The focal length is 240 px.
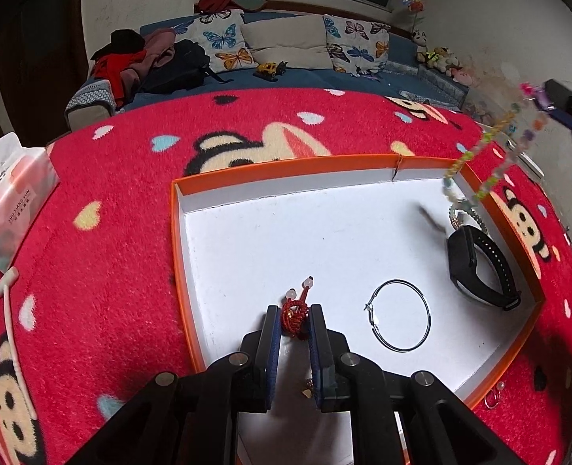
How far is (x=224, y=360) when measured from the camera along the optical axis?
76 millimetres

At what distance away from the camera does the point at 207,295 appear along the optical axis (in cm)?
13.2

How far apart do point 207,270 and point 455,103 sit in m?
2.155

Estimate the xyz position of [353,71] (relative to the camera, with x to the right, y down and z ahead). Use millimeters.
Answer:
(452, -1135, 1379)

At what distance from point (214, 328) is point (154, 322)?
39 mm

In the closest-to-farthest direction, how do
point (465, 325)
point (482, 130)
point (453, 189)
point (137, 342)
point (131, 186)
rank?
point (137, 342) → point (465, 325) → point (131, 186) → point (453, 189) → point (482, 130)

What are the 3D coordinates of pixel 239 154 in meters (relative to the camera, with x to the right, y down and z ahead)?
(-0.042, -0.071, 0.210)

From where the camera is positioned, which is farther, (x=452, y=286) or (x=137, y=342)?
(x=452, y=286)

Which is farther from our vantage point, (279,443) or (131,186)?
(131,186)

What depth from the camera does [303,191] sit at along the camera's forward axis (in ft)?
0.606

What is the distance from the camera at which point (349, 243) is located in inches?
6.50

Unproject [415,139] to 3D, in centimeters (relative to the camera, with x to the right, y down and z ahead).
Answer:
(17.2, -12.9, 27.8)

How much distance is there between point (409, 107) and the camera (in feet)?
1.147

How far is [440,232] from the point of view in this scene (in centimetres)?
18.6

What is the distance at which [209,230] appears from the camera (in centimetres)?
15.5

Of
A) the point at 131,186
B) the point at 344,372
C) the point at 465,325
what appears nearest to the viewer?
the point at 344,372

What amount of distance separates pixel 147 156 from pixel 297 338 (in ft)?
0.680

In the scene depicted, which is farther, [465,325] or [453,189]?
[453,189]

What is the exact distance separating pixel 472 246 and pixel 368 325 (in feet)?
0.359

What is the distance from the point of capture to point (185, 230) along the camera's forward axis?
14.8cm

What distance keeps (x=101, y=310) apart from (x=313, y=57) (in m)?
1.719

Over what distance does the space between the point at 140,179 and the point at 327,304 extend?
0.597 feet

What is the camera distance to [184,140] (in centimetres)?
21.7
